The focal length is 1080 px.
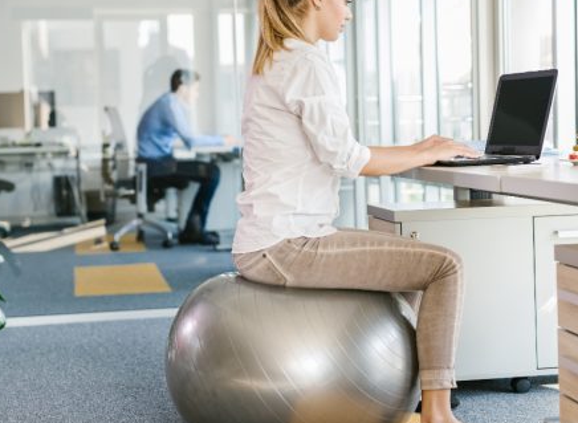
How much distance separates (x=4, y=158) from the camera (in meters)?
5.26

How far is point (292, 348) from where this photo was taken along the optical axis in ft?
8.90

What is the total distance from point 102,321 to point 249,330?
8.97 ft

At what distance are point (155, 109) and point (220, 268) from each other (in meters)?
0.87

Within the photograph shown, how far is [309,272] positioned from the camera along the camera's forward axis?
2.80 meters

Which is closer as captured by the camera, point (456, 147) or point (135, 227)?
point (456, 147)

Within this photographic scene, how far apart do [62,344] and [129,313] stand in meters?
0.69

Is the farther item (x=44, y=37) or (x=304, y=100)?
(x=44, y=37)

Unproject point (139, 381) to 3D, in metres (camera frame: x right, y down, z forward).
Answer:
(-0.54, 0.61, 3.93)

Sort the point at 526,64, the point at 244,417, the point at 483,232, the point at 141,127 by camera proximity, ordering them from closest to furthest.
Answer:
the point at 244,417 < the point at 483,232 < the point at 526,64 < the point at 141,127

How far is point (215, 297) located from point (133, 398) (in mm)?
968

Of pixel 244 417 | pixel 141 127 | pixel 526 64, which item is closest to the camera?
pixel 244 417

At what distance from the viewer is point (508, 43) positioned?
15.1 ft

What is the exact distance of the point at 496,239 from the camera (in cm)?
347

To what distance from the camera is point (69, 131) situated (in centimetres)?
526

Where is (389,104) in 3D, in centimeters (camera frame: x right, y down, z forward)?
(54, -58, 588)

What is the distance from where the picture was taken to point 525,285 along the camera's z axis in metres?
3.50

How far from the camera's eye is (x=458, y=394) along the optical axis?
3530 millimetres

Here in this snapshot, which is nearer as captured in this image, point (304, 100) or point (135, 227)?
point (304, 100)

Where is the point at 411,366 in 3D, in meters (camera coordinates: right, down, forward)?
(0.32, 0.40, 2.83)

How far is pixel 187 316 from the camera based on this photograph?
9.54 ft

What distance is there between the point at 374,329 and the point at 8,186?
2.98 metres

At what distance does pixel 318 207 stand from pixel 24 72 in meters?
2.80
